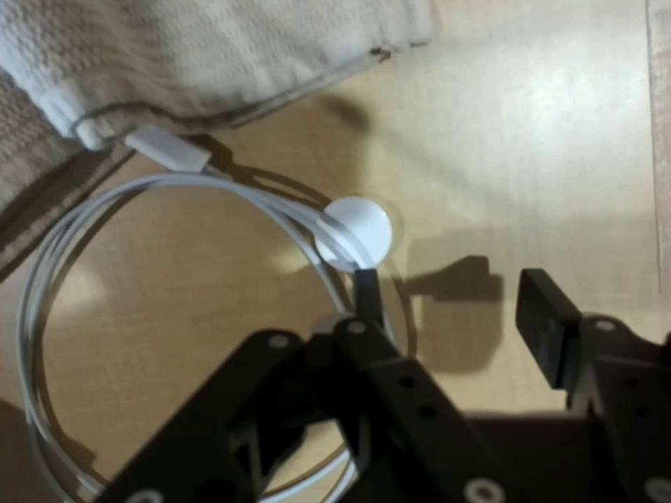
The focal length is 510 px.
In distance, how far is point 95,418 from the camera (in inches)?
8.26

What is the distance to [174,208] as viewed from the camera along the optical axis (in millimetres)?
190

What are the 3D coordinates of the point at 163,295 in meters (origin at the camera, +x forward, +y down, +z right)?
(0.198, 0.017, -0.065)

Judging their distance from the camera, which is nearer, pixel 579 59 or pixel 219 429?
pixel 219 429

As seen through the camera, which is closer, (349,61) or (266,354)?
(266,354)

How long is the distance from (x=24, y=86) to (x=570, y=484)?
0.159m

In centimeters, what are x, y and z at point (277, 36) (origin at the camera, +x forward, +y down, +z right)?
(16.5, -6.9, -1.8)

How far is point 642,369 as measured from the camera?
0.097m

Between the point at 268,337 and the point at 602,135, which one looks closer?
the point at 268,337

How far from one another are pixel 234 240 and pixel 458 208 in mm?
84

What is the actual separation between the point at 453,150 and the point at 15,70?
5.32 inches

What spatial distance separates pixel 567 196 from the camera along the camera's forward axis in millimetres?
186

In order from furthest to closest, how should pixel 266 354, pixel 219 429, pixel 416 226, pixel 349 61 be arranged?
pixel 416 226, pixel 349 61, pixel 266 354, pixel 219 429

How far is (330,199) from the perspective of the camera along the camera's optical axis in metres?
0.188

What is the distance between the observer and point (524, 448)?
0.087 metres

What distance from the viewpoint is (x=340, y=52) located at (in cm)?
16.1

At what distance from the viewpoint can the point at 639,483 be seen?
2.69 inches

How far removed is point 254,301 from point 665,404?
0.465 ft

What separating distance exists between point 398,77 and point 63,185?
4.87 inches

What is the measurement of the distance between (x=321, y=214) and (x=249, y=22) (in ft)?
0.217

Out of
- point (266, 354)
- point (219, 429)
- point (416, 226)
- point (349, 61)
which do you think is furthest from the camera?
point (416, 226)

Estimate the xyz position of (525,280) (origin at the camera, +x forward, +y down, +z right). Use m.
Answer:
(0.163, 0.009, 0.062)

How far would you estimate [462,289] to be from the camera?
0.195 meters
